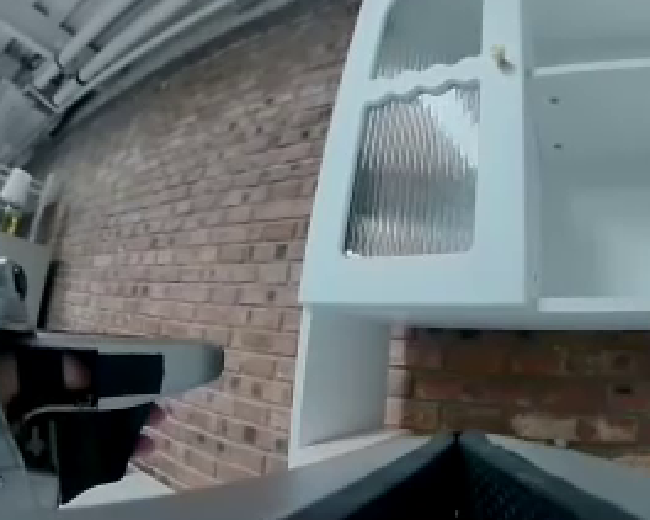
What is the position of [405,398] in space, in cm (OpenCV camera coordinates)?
(14.5, 27.3, 70.2)

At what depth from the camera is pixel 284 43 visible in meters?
1.334

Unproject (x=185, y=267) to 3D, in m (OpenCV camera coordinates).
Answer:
(-0.439, 0.024, 1.228)

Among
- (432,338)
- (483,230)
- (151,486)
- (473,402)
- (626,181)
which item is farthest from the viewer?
(151,486)

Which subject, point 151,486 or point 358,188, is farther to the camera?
point 151,486

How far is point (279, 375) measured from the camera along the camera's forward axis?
89.8 cm

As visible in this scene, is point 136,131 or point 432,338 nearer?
point 432,338

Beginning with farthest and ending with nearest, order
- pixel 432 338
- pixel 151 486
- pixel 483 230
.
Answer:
pixel 151 486 > pixel 432 338 > pixel 483 230

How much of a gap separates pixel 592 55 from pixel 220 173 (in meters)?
1.131

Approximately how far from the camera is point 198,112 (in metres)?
1.506

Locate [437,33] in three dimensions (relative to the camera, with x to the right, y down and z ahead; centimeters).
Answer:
(15.3, -35.6, 50.6)

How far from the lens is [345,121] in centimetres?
54.3

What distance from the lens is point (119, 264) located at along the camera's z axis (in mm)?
1513

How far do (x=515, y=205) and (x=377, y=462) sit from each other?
33.1 centimetres

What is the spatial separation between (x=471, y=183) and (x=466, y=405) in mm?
434

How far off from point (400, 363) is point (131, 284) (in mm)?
1101

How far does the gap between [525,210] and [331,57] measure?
1.014 meters

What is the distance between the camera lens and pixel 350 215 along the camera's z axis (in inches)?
19.49

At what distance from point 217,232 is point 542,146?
944mm

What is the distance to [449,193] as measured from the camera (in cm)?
41.4

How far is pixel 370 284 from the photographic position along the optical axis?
440mm

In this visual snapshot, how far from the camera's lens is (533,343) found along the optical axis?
577 mm

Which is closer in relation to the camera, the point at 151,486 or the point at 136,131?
the point at 151,486
